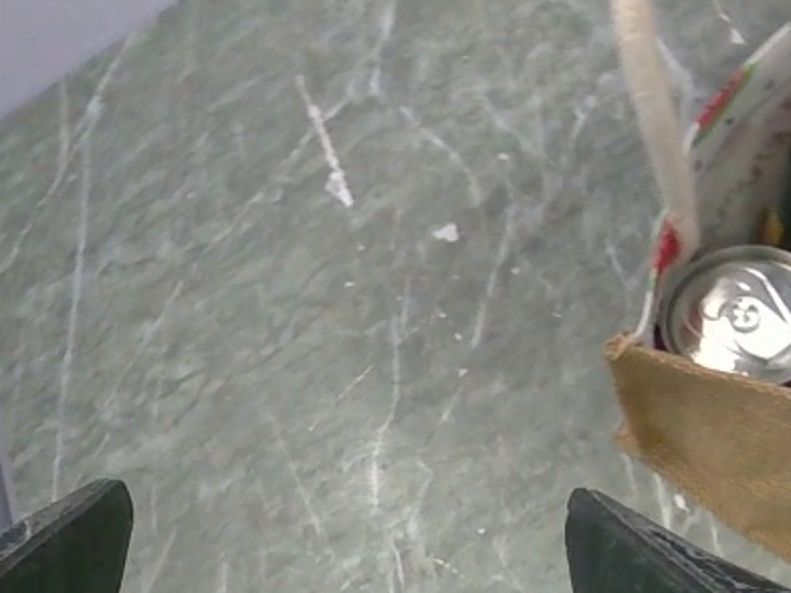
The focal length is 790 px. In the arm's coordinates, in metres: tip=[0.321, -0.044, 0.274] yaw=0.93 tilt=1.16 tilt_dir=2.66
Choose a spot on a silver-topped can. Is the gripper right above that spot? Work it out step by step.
Silver-topped can: at (747, 309)
Spot straight below the gripper: (545, 573)
Gap right in the image ≈ 0.089 m
Gap up in the image ≈ 0.081 m
Image right, in the arm's axes = (cos(yaw), sin(yaw)) = (cos(0.93), sin(0.93)) = (0.598, 0.802)
Image up, in the arm's axes = (-sin(yaw), cos(yaw)) = (-0.802, 0.598)
Move = gap right × image right + gap up × image up = 0.089 × (0.598, 0.802) + 0.081 × (-0.802, 0.598) = (-0.012, 0.120) m
Goal = tip + move = (0.321, -0.044) + (-0.012, 0.120) = (0.309, 0.076) m
Length of the move = √((-0.012)² + 0.120²) = 0.121 m
Lined up (within 0.02 m)? 0.121 ≥ 0.02, so no
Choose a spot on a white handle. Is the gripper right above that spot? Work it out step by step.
White handle: at (670, 178)
Spot straight below the gripper: (545, 573)
Gap right in the image ≈ 0.066 m
Gap up in the image ≈ 0.105 m
Image right, in the arm's axes = (cos(yaw), sin(yaw)) = (cos(0.93), sin(0.93)) = (0.598, 0.802)
Image up, in the arm's axes = (-sin(yaw), cos(yaw)) = (-0.802, 0.598)
Move = gap right × image right + gap up × image up = 0.066 × (0.598, 0.802) + 0.105 × (-0.802, 0.598) = (-0.045, 0.116) m
Goal = tip + move = (0.321, -0.044) + (-0.045, 0.116) = (0.276, 0.072) m
Length of the move = √((-0.045)² + 0.116²) = 0.124 m
Lined up (within 0.02 m)? 0.124 ≥ 0.02, so no
